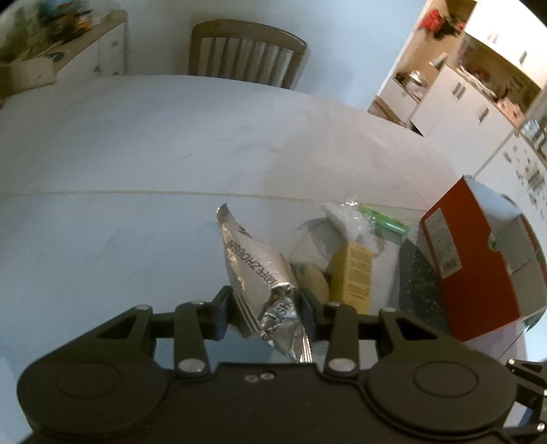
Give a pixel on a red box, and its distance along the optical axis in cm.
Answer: (479,259), 22.8 cm
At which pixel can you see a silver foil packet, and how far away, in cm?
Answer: (255,262), 13.4 cm
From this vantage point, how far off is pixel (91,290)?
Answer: The camera sees pixel (91,290) at a depth of 17.5 cm.
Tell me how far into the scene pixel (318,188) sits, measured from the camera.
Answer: Pixel (318,188) lies at roughly 31.3 cm from the camera.
